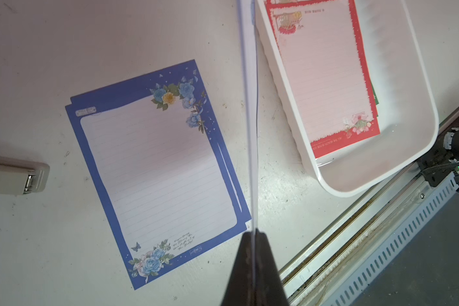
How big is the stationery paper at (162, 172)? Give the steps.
Actual size ≈ 25.6 cm
Edges: (128, 80), (194, 257)
Size in pixels = sqrt((194 - 128)^2 + (257 - 80)^2) = 189 px
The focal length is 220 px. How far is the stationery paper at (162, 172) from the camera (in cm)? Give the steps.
Depth = focal length * actual size / size in pixels = 220 * 25.6 / 189 = 29.8 cm
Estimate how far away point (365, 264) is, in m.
0.388
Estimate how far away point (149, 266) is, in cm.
30.1
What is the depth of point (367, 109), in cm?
40.2
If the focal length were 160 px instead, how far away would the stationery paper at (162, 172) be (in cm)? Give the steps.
Depth = focal length * actual size / size in pixels = 160 * 25.6 / 189 = 21.7 cm
